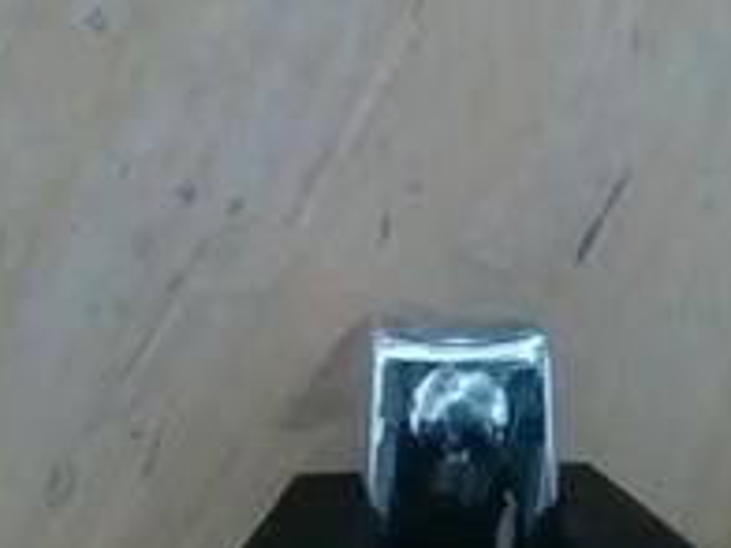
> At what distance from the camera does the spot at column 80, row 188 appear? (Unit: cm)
10.5 centimetres
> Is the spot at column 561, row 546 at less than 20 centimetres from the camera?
yes
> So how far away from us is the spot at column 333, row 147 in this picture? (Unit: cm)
10.6 centimetres
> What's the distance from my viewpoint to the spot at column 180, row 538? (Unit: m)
0.102 metres
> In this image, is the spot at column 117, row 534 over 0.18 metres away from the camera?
no
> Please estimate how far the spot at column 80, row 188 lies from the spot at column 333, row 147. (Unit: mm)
22 millimetres
